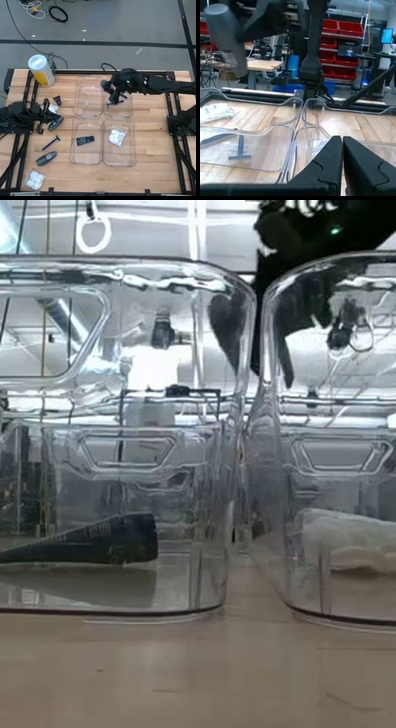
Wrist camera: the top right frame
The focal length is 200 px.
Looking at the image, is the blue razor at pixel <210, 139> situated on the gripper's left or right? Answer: left
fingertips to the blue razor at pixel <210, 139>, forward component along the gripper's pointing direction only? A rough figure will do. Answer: The blue razor at pixel <210, 139>: 248 mm.
